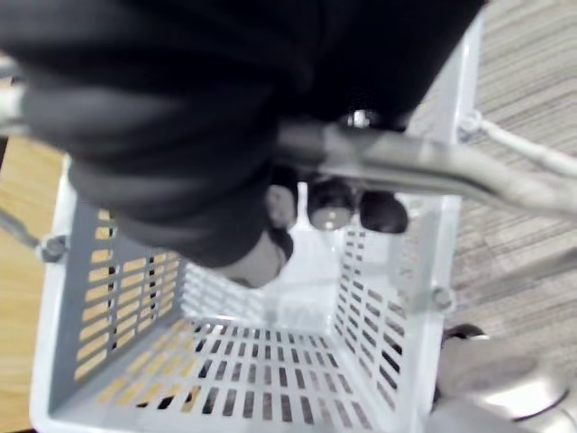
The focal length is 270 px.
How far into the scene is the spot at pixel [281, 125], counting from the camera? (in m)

That's 0.066 m.

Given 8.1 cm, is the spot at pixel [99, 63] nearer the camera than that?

Yep.

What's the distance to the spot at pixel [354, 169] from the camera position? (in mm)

Maybe 71 mm.

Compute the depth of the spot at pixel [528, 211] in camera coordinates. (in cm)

Approximately 7.5 cm.

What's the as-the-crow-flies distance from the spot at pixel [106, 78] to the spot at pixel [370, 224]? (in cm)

Looks like 8.9 cm.

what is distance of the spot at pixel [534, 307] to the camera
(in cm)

It's about 54.0 cm away.

